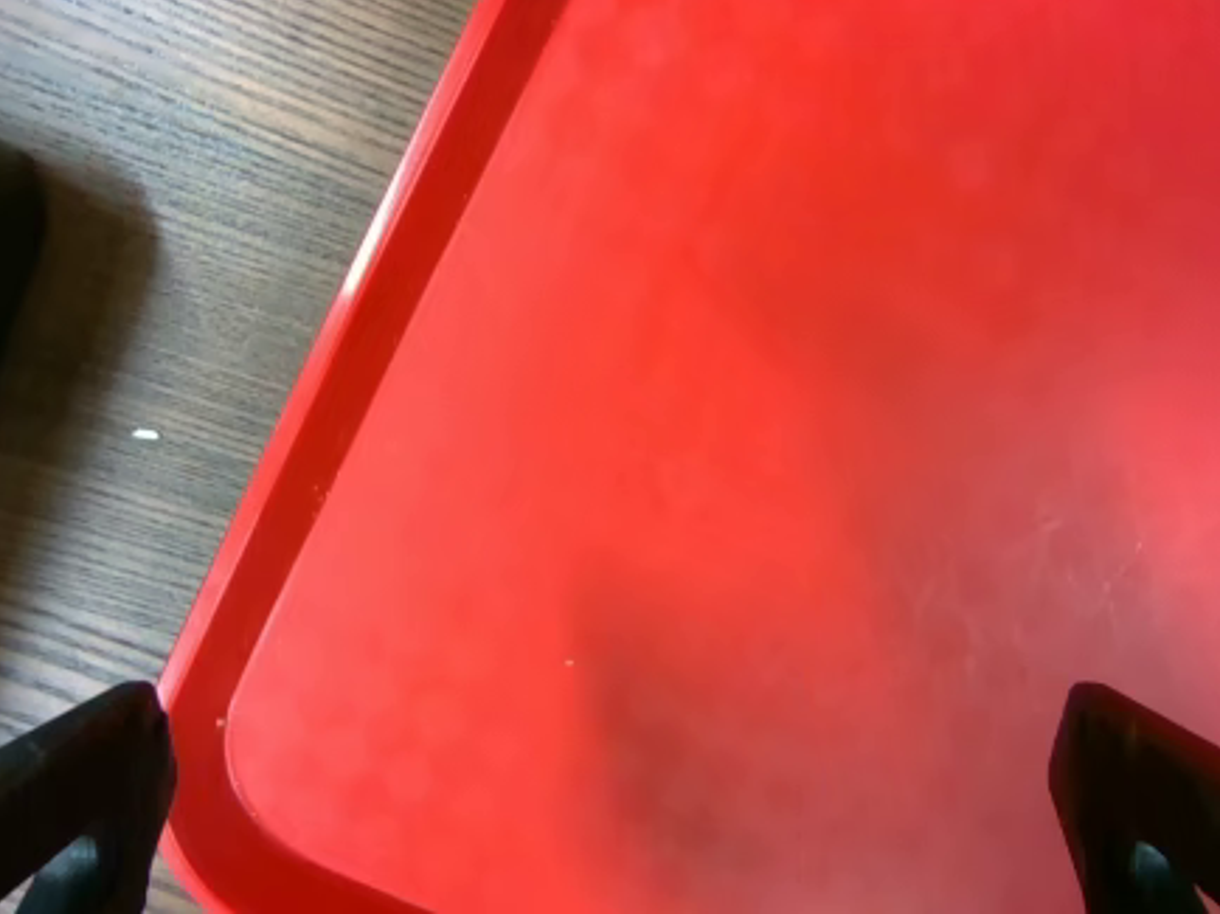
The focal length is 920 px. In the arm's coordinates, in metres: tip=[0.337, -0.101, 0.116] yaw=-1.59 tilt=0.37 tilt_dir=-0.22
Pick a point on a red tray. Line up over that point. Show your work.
Red tray: pixel (900, 324)
Where the gripper would land: (575, 499)
Error right in the image ~ 0.079 m
Error up in the image ~ 0.044 m
Image right, in the arm's axes = (cos(yaw), sin(yaw)) = (cos(-1.59), sin(-1.59)) = (-0.019, -1.000)
Image up, in the arm's axes = (-sin(yaw), cos(yaw)) = (1.000, -0.019)
Move = error right * image right + error up * image up = 0.079 * (-0.019, -1.000) + 0.044 * (1.000, -0.019) = (0.042, -0.080) m
Goal = tip + move = (0.337, -0.101) + (0.042, -0.080) = (0.379, -0.181) m
Distance to move = sqrt(0.042**2 + (-0.080)**2) = 0.090 m
Lined up to begin with (within 0.02 m)? 0.090 >= 0.02, so no
